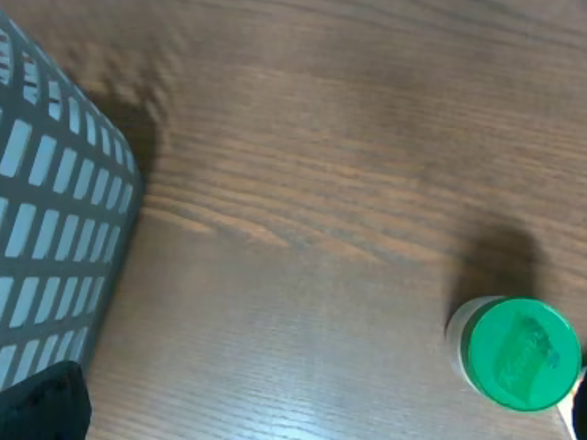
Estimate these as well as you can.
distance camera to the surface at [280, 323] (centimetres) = 39.9
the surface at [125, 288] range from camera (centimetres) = 42.0
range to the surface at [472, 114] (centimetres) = 40.0
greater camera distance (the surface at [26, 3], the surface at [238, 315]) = surface at [26, 3]
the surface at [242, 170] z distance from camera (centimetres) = 41.9
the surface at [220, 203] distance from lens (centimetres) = 41.8
